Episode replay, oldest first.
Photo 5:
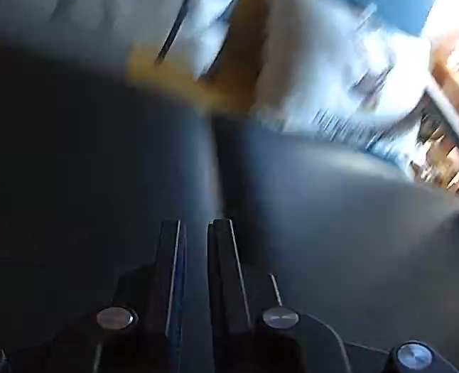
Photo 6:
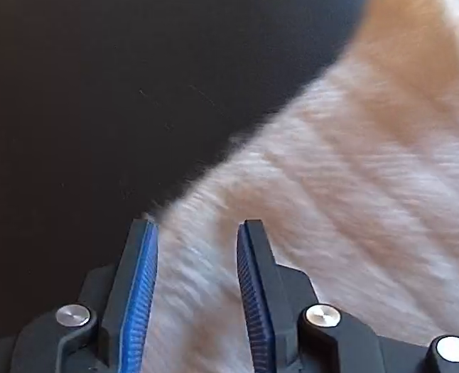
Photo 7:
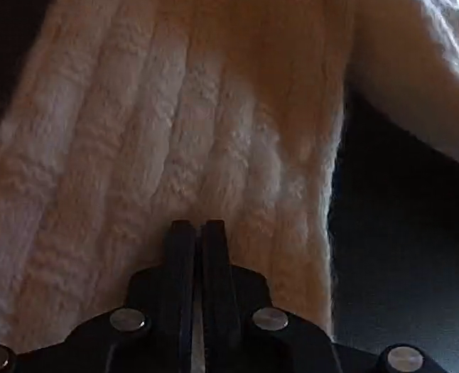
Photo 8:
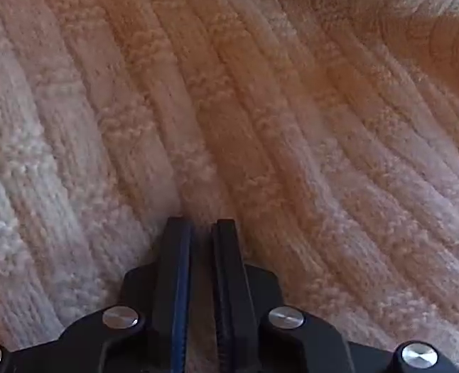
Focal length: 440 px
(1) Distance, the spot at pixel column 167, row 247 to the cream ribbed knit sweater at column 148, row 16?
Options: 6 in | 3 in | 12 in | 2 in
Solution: 3 in
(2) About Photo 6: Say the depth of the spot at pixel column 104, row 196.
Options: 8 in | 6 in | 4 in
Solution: 8 in
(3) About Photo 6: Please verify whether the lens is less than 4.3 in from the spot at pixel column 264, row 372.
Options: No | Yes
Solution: Yes
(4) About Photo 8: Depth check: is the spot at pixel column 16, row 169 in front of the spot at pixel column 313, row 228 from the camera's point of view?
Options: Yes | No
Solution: Yes
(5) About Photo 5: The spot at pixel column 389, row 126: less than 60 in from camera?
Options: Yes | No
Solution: Yes
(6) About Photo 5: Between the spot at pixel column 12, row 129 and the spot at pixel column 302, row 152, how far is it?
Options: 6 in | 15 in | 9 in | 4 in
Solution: 15 in
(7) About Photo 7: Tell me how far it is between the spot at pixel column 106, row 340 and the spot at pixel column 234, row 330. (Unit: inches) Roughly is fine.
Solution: 1 in
